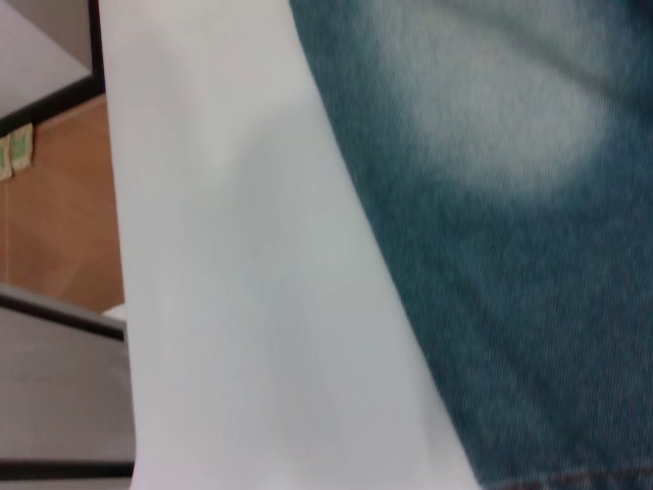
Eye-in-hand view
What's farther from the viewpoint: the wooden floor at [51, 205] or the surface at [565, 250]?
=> The wooden floor at [51, 205], by depth.
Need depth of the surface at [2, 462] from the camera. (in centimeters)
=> 48.2 cm or so.
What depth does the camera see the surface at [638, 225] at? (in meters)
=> Approximately 0.235 m.
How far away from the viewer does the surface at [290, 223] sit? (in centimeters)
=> 28.5 cm or so.
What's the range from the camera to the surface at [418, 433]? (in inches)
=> It's about 9.3 in away.
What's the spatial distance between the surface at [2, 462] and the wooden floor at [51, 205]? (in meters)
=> roughly 0.962 m
